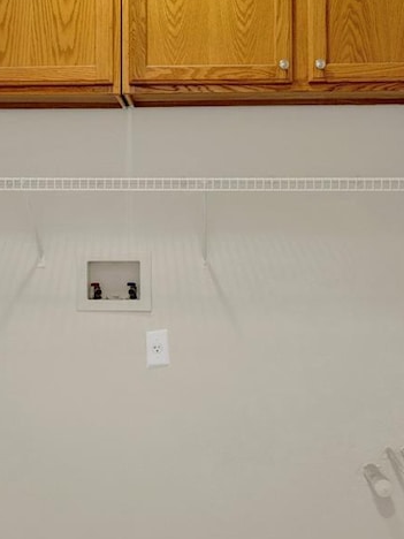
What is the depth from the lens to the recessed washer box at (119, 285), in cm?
253.3
